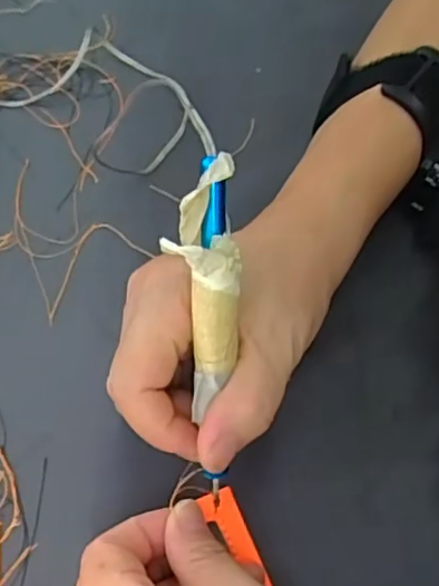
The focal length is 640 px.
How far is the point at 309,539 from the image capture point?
0.866 feet

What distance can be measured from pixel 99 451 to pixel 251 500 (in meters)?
0.071

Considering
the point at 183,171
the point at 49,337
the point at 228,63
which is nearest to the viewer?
the point at 49,337

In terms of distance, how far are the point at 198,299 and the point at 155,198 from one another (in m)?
0.138

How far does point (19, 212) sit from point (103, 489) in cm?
15.7

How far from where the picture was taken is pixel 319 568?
25.8cm

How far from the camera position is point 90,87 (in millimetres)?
382

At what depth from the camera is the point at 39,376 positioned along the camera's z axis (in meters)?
0.296

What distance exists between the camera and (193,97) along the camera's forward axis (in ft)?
1.256

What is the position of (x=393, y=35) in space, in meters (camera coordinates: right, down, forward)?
(0.082, -0.121, 0.322)

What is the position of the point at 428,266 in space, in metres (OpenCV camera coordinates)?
(0.102, -0.012, 0.323)

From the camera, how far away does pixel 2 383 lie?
29.3 centimetres

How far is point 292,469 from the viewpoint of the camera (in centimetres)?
27.7

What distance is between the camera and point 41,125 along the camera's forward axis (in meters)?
0.368

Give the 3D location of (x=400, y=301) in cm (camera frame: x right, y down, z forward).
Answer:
(8.7, 0.5, 31.8)

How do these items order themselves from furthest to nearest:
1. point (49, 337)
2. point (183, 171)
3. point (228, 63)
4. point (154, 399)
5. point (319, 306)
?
point (228, 63) → point (183, 171) → point (49, 337) → point (319, 306) → point (154, 399)

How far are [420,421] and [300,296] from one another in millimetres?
83

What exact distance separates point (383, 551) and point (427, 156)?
0.180 m

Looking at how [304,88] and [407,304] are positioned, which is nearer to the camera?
[407,304]

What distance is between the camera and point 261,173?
1.174 feet

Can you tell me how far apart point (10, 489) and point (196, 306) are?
0.407 feet

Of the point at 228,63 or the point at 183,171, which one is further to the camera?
the point at 228,63
